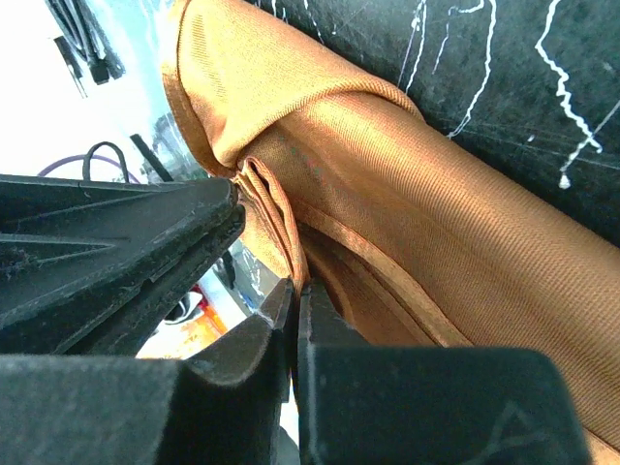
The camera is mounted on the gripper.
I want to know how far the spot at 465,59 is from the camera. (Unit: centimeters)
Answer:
8.3 cm.
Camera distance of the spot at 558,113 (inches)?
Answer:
2.9 in.
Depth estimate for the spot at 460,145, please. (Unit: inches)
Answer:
3.8 in.
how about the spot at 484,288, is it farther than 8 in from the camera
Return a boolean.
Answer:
False
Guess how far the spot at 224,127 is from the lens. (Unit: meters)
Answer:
0.135 m.
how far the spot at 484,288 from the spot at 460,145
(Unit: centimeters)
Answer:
3.3 cm.
